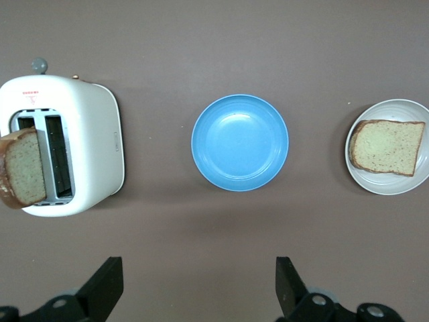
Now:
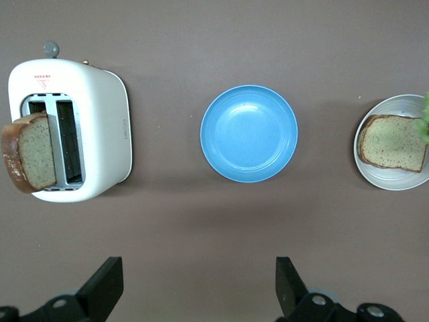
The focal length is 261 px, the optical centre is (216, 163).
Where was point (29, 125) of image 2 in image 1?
[17, 141]
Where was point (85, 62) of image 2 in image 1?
[75, 77]
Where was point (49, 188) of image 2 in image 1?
[39, 203]
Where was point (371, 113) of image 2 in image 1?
[361, 118]
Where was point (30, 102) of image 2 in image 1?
[19, 118]
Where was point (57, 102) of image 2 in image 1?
[46, 117]
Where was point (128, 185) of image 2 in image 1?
[121, 197]
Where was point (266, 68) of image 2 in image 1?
[255, 77]
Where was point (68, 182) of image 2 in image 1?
[58, 196]
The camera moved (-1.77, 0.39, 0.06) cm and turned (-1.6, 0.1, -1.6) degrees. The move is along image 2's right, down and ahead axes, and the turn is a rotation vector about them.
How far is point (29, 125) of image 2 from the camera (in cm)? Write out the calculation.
Same point in image 1: (17, 141)
Lens distortion: small
Without the rotation = (17, 141) rotated by (1.6, -0.1, 1.6) degrees = (16, 128)
Shift in x = 16 - 29 = -13 px
Pixels from centre = 16 - 216 = -200 px
Depth = (focal length × move right - pixels from centre × move ahead) / shift = (261 × (-1.77) - (-200) × 0.06) / (-13) = (-461.97 - (-12)) / (-13) = -449.97 / (-13) = 34.6 cm
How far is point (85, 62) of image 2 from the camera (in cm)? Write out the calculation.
Same point in image 1: (75, 77)
Lens distortion: small
Without the rotation = (75, 77) rotated by (1.6, -0.1, 1.6) degrees = (76, 65)
Shift in x = 76 - 85 = -9 px, too small to triangulate
Depth by eye ≈ 52.1 cm
